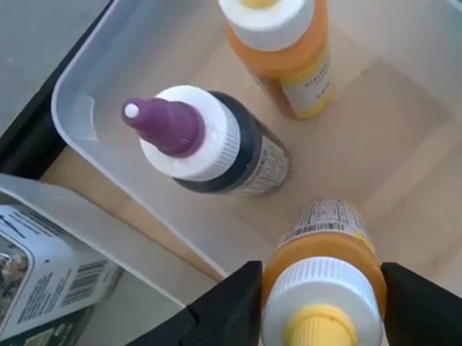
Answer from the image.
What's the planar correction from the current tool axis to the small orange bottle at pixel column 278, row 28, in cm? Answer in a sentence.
It's 1.2 centimetres to the left and 6.8 centimetres up.

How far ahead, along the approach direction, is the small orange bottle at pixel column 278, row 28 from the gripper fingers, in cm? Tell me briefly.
Still 2.0 centimetres.

